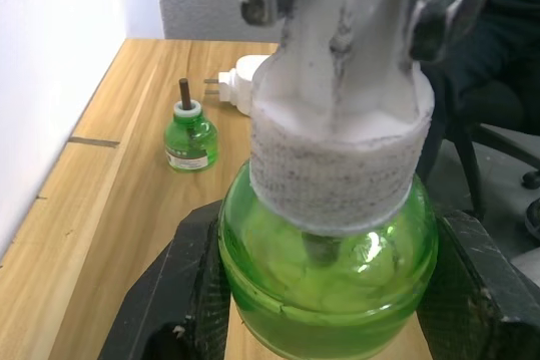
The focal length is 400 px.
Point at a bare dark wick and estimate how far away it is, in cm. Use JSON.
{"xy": [185, 94], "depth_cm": 28.7}
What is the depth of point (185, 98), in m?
0.288
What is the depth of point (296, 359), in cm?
7.7
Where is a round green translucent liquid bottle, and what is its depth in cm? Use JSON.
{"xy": [326, 273], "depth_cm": 6.3}
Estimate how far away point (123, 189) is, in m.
0.307
